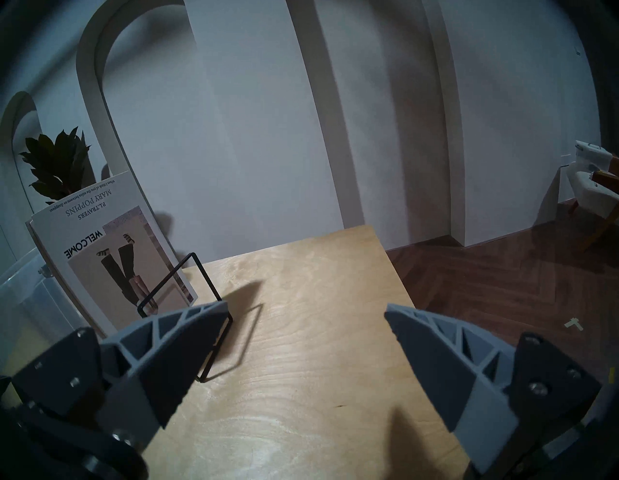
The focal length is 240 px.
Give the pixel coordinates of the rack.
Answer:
(208,278)

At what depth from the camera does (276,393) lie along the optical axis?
10.24 inches

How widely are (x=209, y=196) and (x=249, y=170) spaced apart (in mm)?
429

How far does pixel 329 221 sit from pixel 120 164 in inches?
55.50

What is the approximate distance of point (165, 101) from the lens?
1295 mm

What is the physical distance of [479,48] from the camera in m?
1.008

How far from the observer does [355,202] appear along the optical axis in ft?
5.284

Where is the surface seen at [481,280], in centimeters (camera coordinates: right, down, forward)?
(101.7, 23.3, 125.8)

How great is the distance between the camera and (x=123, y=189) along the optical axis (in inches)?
12.04

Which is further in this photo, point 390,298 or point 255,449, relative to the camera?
point 390,298

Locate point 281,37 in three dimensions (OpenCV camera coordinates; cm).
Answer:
(-12.2, -99.8, 102.8)

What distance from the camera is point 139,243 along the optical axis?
32.1 centimetres

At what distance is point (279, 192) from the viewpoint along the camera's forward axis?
54.33 inches

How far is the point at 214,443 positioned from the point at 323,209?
4.237 feet

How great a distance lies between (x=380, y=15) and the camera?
1.111m

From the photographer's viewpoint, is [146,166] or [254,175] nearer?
[254,175]

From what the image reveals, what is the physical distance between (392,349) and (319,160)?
117.9cm

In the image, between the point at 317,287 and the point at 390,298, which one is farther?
the point at 317,287
